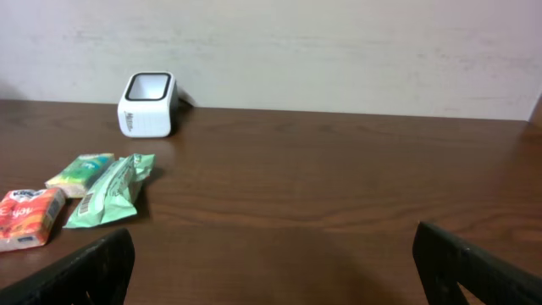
Would the gripper have to move left or right to meet the orange tissue pack?
left

Moving forward 90 mm along where it's aimed, does the hand stay short of the green packet located at (106,204)?
yes

With respect to the gripper, is the green packet located at (106,204) located on the left or on the right?
left

Work out how far the orange tissue pack is from the camera's viewpoint.
296 mm

